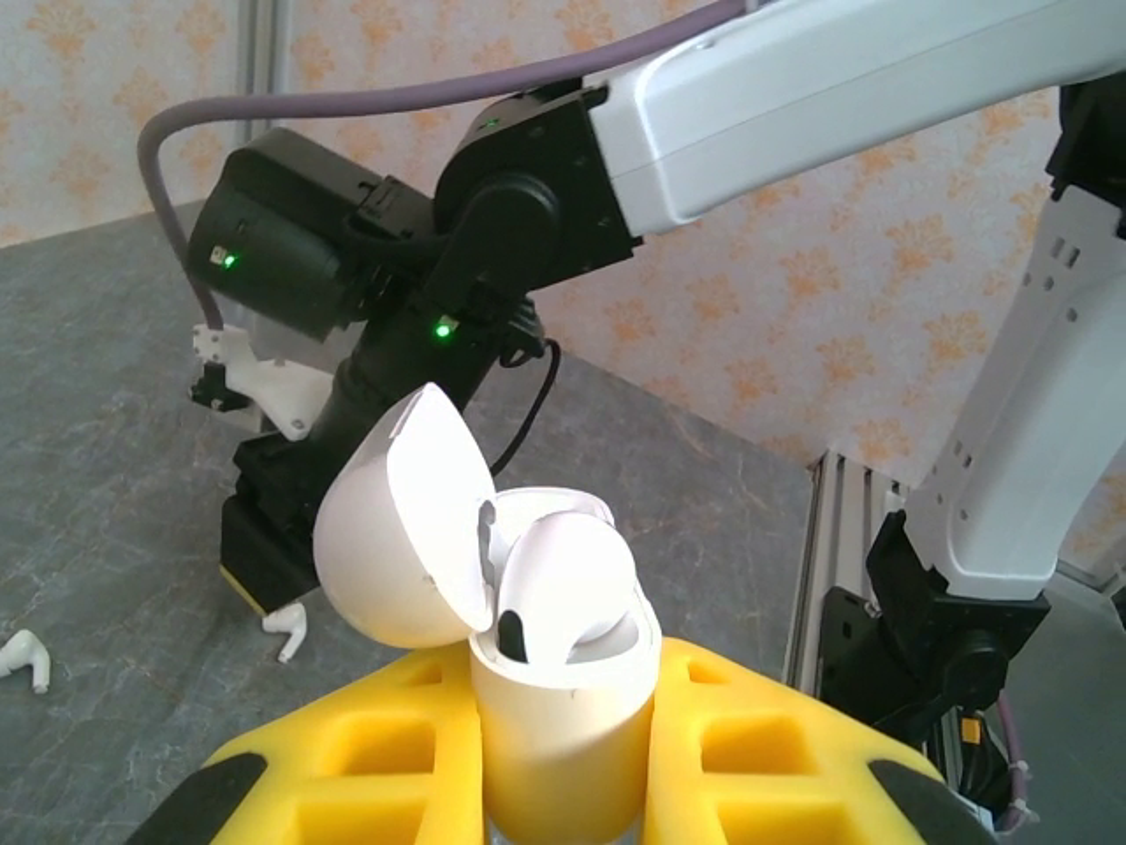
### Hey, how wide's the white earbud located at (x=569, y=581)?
0.5 inches

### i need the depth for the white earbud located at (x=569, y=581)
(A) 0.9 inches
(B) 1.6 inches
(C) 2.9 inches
C

